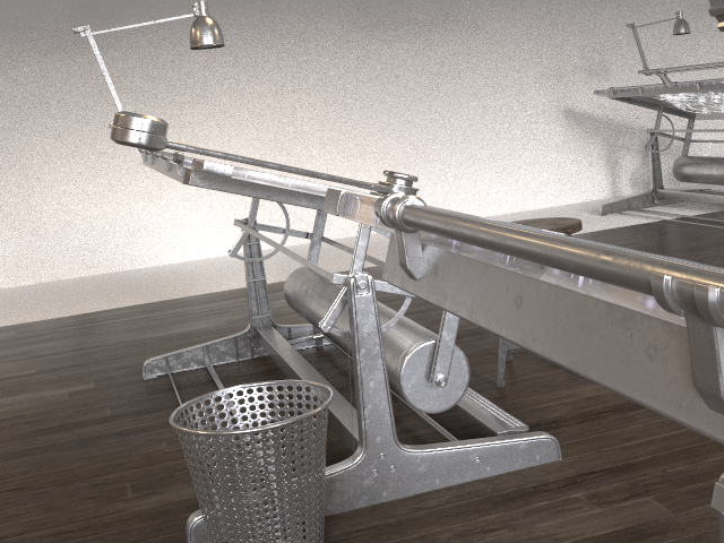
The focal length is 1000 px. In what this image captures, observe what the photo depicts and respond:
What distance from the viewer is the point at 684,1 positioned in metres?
8.20

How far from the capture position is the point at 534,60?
7905 mm

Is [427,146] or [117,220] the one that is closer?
[117,220]

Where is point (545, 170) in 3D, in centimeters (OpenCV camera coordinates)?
(150, -82, 805)

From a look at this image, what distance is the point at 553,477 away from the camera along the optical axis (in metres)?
2.57

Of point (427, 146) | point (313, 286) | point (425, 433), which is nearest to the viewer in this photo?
point (425, 433)

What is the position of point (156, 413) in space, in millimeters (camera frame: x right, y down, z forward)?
(-711, 491, 3595)

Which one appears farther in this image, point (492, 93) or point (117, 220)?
point (492, 93)

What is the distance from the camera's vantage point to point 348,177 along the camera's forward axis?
7.63 meters

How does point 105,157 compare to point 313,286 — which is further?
point 105,157

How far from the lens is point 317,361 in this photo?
13.3ft

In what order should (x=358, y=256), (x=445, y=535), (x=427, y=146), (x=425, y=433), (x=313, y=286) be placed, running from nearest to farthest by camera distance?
(x=445, y=535)
(x=358, y=256)
(x=425, y=433)
(x=313, y=286)
(x=427, y=146)

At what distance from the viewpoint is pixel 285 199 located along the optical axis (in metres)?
2.46

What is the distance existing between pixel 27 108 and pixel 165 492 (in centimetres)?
481

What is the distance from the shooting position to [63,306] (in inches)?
239

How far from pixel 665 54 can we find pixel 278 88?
3.32 metres

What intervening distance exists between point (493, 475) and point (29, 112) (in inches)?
209

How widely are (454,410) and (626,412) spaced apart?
548mm

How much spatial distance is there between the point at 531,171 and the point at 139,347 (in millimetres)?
4264

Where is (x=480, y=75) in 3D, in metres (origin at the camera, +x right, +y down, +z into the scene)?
(0.93, -1.55, 7.80)

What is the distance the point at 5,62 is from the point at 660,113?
15.1 feet

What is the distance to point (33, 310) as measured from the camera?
6.05 meters

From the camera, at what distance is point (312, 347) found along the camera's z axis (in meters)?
4.27
